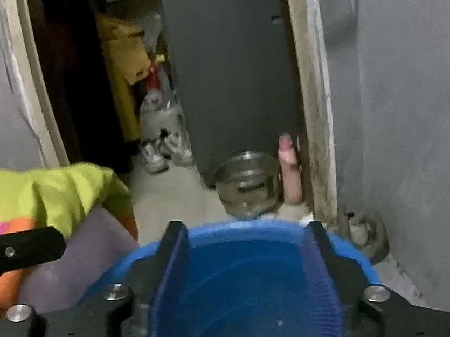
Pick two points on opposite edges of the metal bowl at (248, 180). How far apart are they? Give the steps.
Physical span: about 20.3 cm
Edges: (216, 187), (279, 183)
Apparent span = sqrt((279 - 216)^2 + (187 - 183)^2) = 63 px
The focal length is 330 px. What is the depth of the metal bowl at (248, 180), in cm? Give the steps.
Depth = focal length * physical span / apparent span = 330 * 20.3 / 63 = 106.3 cm
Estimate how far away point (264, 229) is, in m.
0.353
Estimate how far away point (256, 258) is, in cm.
36.3
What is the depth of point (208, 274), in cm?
36.9
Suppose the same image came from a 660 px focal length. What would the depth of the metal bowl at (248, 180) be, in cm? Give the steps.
Depth = focal length * physical span / apparent span = 660 * 20.3 / 63 = 212.7 cm
